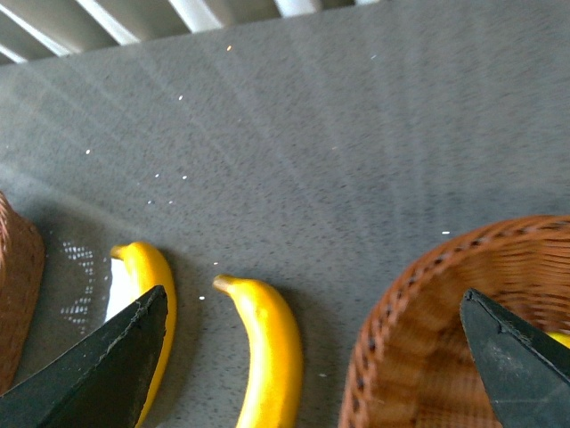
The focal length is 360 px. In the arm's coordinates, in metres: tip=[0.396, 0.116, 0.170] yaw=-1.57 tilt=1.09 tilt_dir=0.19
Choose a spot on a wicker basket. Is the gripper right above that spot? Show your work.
Wicker basket: pixel (412, 376)
Where the gripper would land: (373, 367)
Gap right in the image: about 0.021 m
Gap up in the image: about 0.000 m
Image right, in the arm's axes = (cos(yaw), sin(yaw)) = (cos(-1.57), sin(-1.57)) = (0.001, -1.000)
Image up, in the arm's axes = (-sin(yaw), cos(yaw)) = (1.000, 0.001)
Move = gap right * image right + gap up * image up = 0.021 * (0.001, -1.000) + 0.000 * (1.000, 0.001) = (0.000, -0.021) m
Goal = tip + move = (0.396, 0.116) + (0.000, -0.021) = (0.396, 0.095) m
Length of the move = sqrt(0.000^2 + (-0.021)^2) = 0.021 m
Lined up (within 0.02 m)? 0.021 >= 0.02, so no
